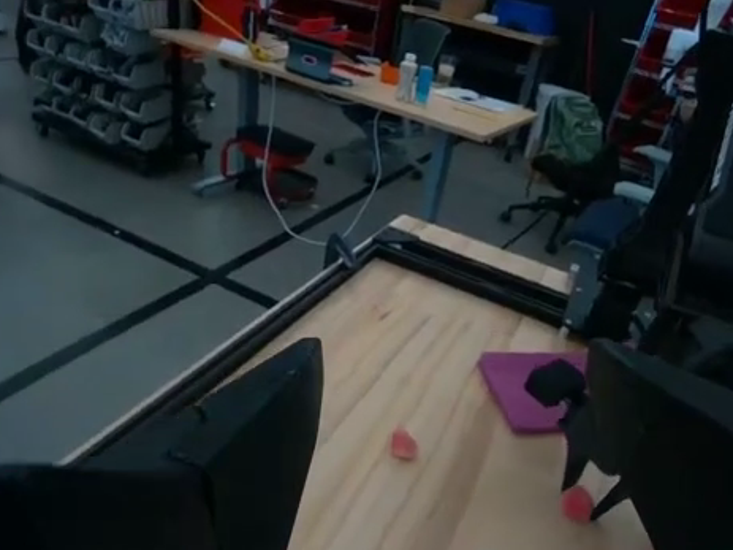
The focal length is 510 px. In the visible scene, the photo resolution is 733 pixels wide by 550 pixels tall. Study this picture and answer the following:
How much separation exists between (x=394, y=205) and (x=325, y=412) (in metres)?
2.707

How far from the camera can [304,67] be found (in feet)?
7.300

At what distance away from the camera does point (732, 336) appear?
345mm

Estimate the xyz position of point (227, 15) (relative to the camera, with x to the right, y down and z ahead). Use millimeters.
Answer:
(-685, -1292, 2612)

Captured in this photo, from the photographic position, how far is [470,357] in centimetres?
63.6

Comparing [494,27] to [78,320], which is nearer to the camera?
[78,320]

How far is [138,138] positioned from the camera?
9.575 ft

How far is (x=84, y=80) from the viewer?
2957 mm

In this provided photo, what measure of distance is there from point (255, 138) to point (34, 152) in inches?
48.63

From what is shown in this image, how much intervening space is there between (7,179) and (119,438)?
2768 mm

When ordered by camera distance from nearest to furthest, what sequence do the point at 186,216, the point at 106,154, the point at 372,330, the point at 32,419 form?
the point at 372,330, the point at 32,419, the point at 186,216, the point at 106,154

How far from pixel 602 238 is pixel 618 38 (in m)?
2.966

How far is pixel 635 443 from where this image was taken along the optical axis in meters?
0.085

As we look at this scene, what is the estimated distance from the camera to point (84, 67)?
283.1 centimetres

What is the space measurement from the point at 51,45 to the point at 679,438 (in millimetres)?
3562

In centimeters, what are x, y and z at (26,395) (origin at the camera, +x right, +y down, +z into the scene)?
(-97.8, 34.9, 155.9)

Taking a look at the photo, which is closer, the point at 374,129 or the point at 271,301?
the point at 271,301

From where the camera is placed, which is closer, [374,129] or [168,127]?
[168,127]

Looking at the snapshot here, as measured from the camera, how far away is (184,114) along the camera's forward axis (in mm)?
3091

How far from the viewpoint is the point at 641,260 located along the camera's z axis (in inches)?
24.12

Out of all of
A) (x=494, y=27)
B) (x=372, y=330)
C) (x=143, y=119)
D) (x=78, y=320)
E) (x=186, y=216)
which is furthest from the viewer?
(x=494, y=27)

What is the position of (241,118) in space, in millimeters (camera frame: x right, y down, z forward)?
(-733, -931, 3120)

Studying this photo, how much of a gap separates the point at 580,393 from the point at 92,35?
10.202 ft
